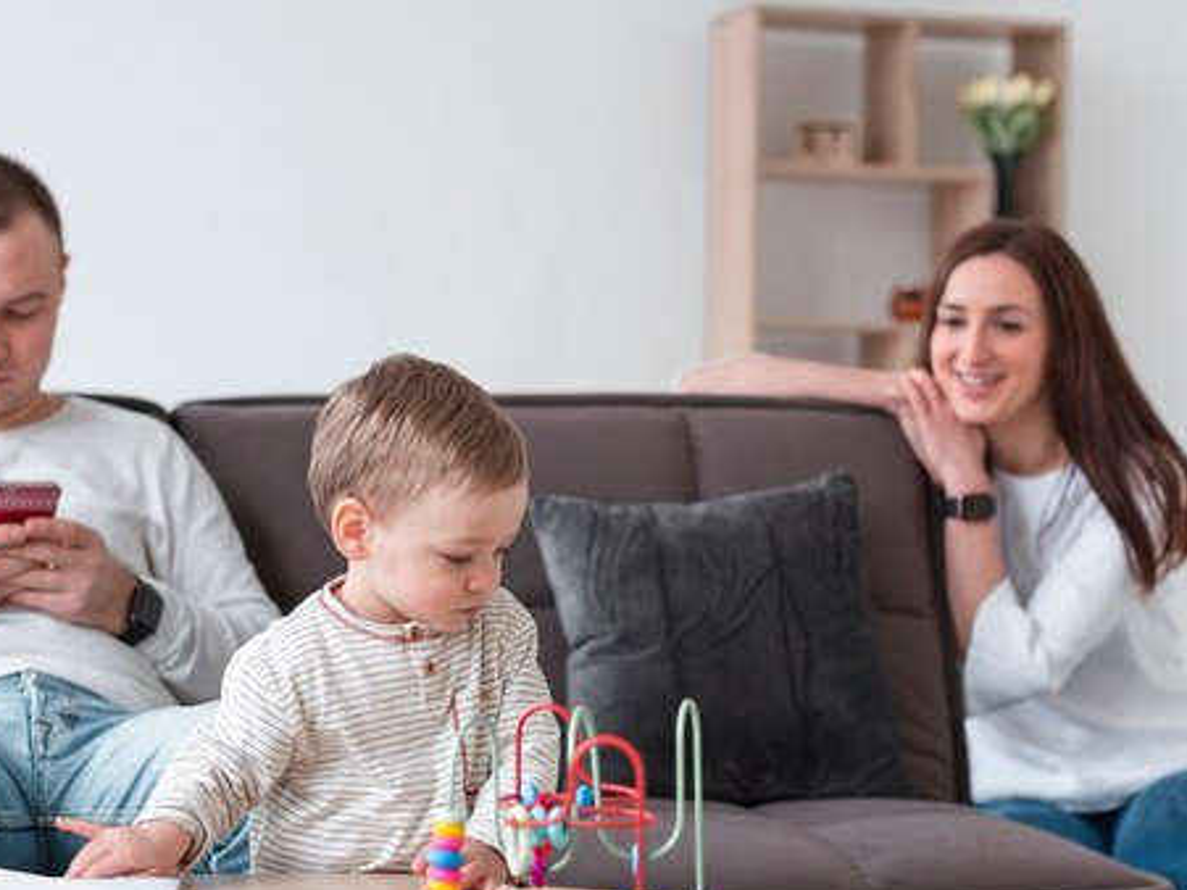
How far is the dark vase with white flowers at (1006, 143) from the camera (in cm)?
568.0
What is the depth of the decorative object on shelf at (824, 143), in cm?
570.7
